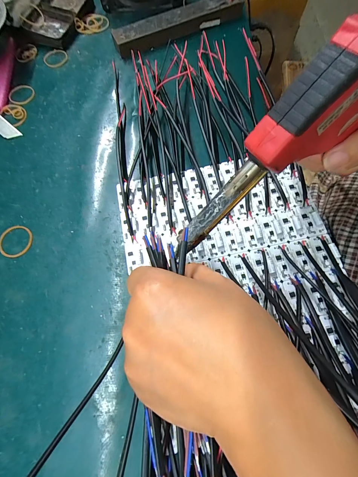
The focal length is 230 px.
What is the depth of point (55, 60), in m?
0.331
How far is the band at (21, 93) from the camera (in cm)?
31.2
